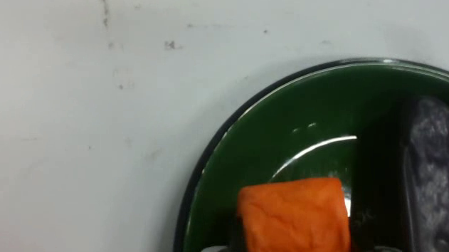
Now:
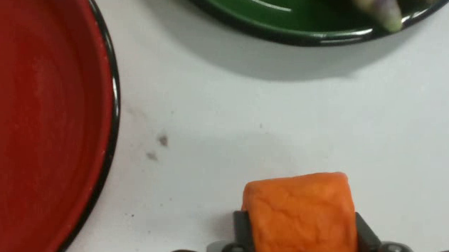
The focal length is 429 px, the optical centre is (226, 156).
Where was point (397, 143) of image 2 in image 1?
out of view
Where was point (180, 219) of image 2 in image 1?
out of view
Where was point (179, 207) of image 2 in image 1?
out of view
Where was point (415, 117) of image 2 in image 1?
out of view
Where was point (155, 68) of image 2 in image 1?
out of view
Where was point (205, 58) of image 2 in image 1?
out of view
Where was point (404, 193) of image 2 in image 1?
out of view
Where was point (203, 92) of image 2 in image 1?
out of view
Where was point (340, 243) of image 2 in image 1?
moved
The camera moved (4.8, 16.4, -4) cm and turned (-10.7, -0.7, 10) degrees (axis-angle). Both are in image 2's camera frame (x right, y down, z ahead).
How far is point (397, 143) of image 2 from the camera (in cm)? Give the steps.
Match in image 1: out of view, so can't triangulate
Estimated depth ≈ 26.0 cm
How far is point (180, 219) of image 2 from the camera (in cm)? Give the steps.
Match in image 1: out of view, so can't triangulate
Estimated depth ≈ 25.1 cm
